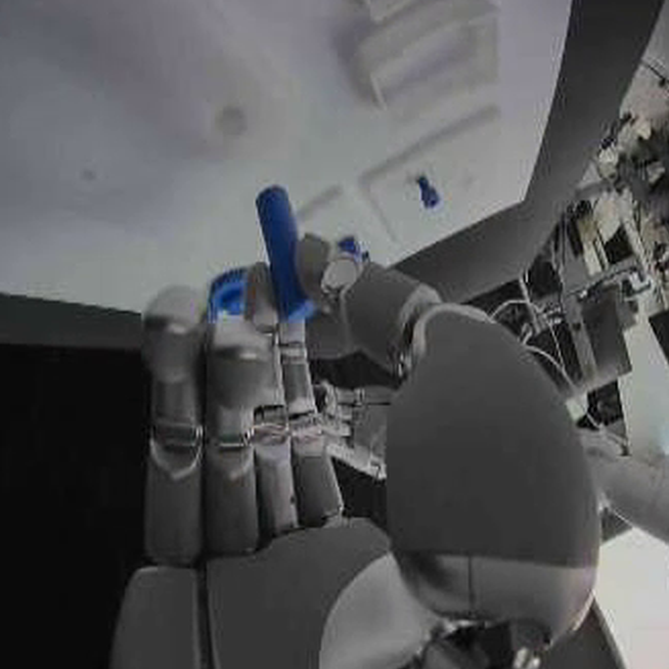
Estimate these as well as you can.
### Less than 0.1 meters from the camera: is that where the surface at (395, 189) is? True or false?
false

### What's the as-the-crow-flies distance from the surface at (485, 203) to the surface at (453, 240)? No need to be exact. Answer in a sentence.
I get 0.07 meters.

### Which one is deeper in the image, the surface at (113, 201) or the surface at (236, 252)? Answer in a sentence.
It's the surface at (236, 252).

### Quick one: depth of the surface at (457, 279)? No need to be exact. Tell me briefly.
Around 0.48 meters.

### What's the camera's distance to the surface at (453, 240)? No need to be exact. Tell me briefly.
0.33 meters or so.

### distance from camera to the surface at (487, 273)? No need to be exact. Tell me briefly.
About 0.50 meters.

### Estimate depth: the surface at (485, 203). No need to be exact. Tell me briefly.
About 0.26 meters from the camera.

